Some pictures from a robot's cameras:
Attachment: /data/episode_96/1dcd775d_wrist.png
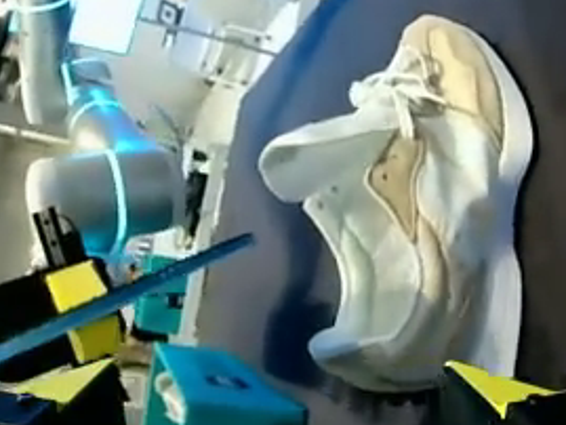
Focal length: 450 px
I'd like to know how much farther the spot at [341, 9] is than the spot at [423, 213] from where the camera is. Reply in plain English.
Behind the spot at [423, 213], at a greater camera distance, sits the spot at [341, 9], by 40.3 centimeters.

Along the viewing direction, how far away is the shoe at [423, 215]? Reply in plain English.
The shoe at [423, 215] is at a depth of 23.3 centimeters.

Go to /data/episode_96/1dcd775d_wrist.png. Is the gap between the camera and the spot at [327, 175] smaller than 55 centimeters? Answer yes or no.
Yes

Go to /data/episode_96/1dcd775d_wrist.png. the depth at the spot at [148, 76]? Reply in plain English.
The spot at [148, 76] sits 467.1 centimeters from the camera.

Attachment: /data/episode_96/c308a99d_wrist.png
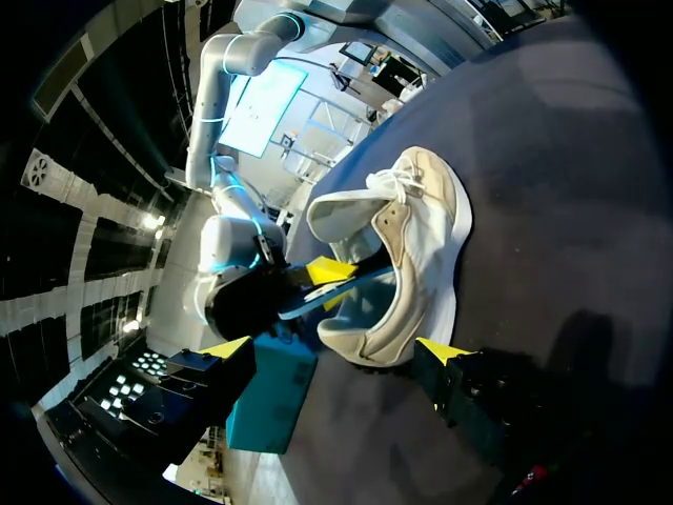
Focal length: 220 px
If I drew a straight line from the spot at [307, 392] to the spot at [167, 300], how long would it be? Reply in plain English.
From the spot at [307, 392] to the spot at [167, 300] it is 750.4 centimeters.

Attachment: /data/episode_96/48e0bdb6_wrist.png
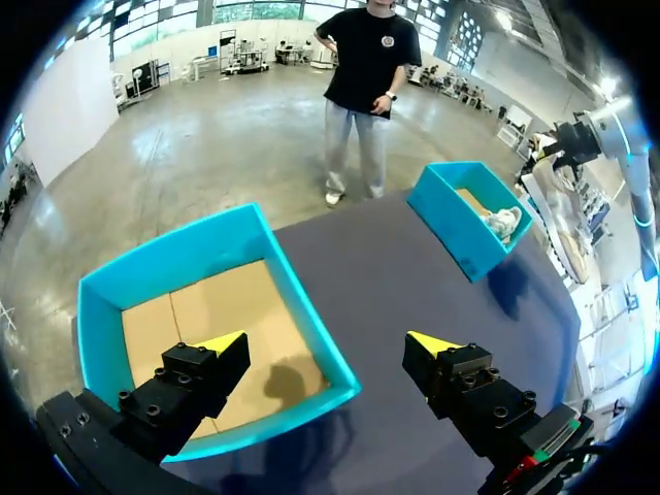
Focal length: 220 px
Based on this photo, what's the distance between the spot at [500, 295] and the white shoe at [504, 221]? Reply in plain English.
The estimated distance from the white shoe at [504, 221] to the spot at [500, 295] is 21.5 centimeters.

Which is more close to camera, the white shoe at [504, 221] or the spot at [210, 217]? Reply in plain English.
In the depth comparison of the white shoe at [504, 221] and the spot at [210, 217], the closer one is the spot at [210, 217].

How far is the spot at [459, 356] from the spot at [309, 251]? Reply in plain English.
A string stretched from the spot at [459, 356] to the spot at [309, 251] would measure 39.7 centimeters.

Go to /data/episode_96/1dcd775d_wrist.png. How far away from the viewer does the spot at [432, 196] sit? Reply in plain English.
The spot at [432, 196] appears at a camera distance of 23.8 centimeters.

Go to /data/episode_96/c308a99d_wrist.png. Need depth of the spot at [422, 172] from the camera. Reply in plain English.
The estimated depth of the spot at [422, 172] from the camera is 22.6 centimeters.

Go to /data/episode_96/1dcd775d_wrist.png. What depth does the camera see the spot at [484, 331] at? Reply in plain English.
The scene depth at the spot at [484, 331] is 23.6 centimeters.

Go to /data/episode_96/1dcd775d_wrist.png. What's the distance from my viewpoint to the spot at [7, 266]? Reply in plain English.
The spot at [7, 266] lies at roughly 627.1 centimeters from the camera.

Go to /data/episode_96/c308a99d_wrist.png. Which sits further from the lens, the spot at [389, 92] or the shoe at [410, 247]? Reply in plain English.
Of the shoe at [410, 247] and the spot at [389, 92], the more distant from the viewpoint is the spot at [389, 92].

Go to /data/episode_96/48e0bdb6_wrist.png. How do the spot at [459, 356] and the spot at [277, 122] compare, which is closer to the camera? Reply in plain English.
The nearer to the camera, of the spot at [459, 356] and the spot at [277, 122], is the spot at [459, 356].

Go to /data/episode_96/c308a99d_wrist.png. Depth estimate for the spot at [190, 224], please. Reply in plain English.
The estimated depth of the spot at [190, 224] from the camera is 575.9 centimeters.

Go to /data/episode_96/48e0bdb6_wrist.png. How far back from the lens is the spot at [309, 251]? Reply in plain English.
From the lens, the spot at [309, 251] is about 45.2 centimeters away.

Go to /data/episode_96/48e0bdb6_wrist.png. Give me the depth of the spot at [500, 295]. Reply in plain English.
The spot at [500, 295] is at a depth of 46.2 centimeters.

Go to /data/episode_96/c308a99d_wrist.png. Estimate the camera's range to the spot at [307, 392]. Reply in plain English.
The estimated depth of the spot at [307, 392] from the camera is 40.6 centimeters.

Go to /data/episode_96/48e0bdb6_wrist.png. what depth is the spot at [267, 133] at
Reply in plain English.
The spot at [267, 133] lies at roughly 223.7 centimeters from the camera.

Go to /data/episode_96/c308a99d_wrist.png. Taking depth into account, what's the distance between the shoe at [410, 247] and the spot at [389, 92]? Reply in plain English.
The segment joining the shoe at [410, 247] and the spot at [389, 92] has a length of 273.8 centimeters.

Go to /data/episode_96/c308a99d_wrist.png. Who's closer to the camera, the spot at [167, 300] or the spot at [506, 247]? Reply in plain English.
Of the spot at [167, 300] and the spot at [506, 247], nearest the camera position is the spot at [506, 247].

